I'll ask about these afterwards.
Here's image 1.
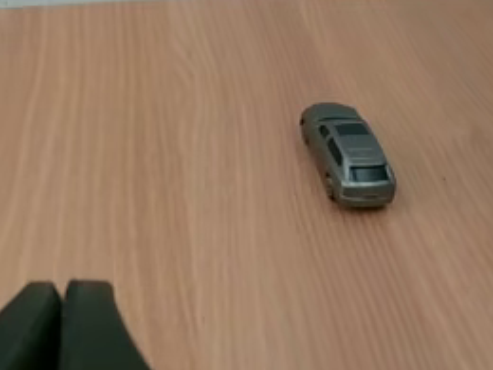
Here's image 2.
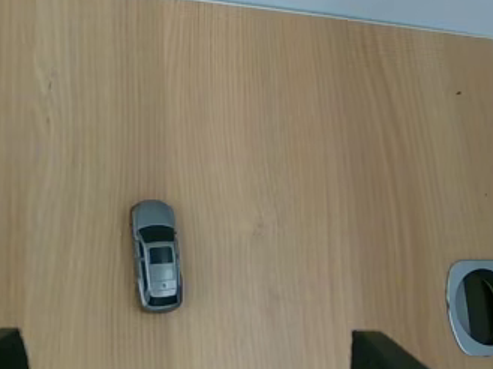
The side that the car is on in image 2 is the left.
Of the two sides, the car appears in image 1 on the right.
